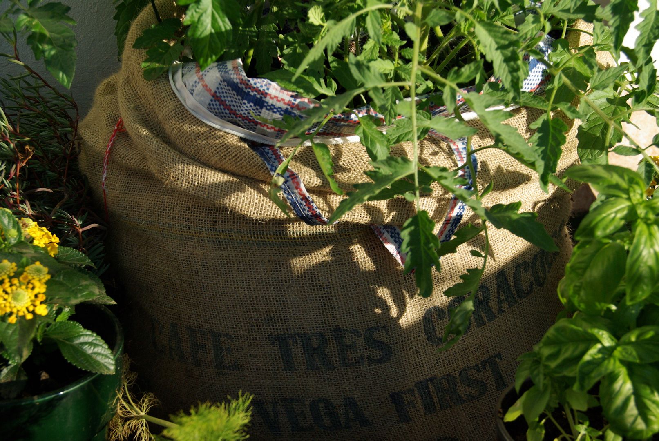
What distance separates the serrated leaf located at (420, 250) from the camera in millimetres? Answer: 676 millimeters.
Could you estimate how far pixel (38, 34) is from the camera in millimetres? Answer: 742 millimeters.
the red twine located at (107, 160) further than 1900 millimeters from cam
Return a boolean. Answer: False
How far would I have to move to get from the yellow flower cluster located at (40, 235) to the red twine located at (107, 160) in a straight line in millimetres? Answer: 169 millimeters.
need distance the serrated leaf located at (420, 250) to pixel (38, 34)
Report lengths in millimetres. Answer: 360 millimeters.
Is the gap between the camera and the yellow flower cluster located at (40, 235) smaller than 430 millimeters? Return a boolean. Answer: False
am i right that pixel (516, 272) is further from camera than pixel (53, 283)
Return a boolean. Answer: True
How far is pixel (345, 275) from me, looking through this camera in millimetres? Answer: 863 millimeters.
